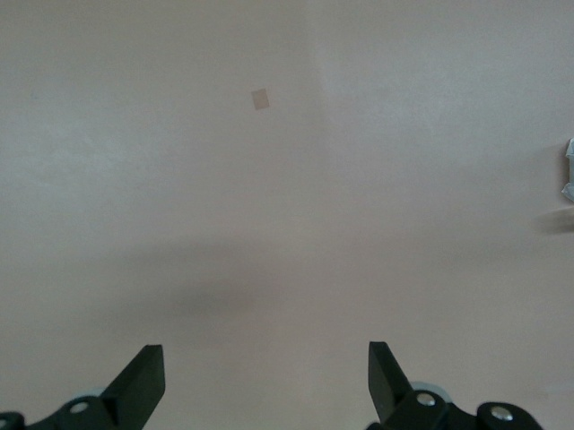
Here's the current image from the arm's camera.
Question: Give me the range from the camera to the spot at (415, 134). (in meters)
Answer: The estimated depth of the spot at (415, 134) from the camera is 0.556 meters.

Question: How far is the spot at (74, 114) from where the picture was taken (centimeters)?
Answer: Seen from the camera, the spot at (74, 114) lies at a depth of 57.0 centimeters.

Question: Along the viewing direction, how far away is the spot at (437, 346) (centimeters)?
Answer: Looking through the camera, the spot at (437, 346) is about 60.7 centimeters away.

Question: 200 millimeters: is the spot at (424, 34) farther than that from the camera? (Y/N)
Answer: Y.

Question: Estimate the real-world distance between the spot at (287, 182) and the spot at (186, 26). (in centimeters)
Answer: Between the spot at (287, 182) and the spot at (186, 26), the distance is 29.3 centimeters.

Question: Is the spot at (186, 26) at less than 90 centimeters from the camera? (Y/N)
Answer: Y.

